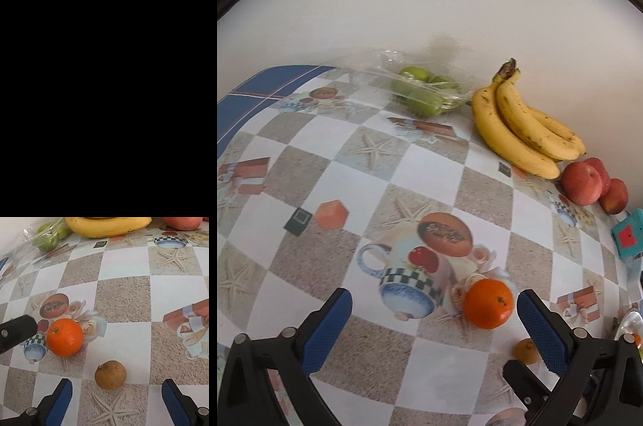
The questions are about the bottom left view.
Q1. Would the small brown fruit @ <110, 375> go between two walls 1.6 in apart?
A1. yes

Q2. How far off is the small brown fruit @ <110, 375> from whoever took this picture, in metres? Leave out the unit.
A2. 0.119

